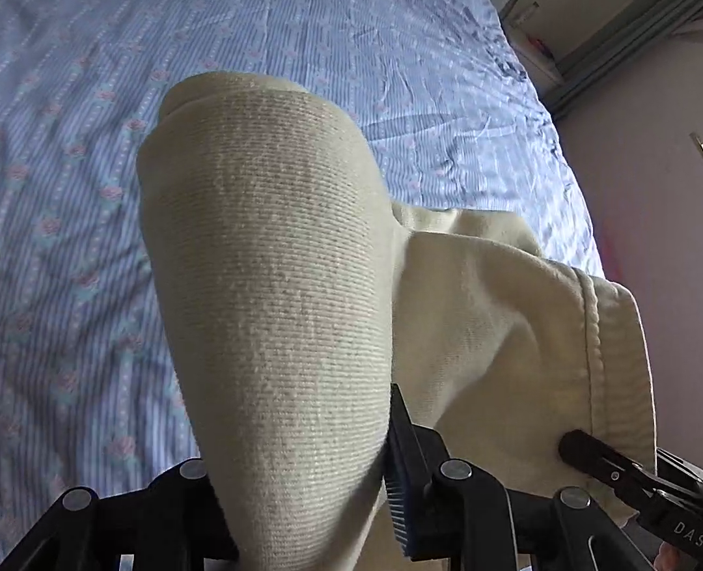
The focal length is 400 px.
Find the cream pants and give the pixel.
<278, 269>
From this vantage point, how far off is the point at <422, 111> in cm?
about 61.4 centimetres
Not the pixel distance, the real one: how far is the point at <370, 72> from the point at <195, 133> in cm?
about 60.1 centimetres
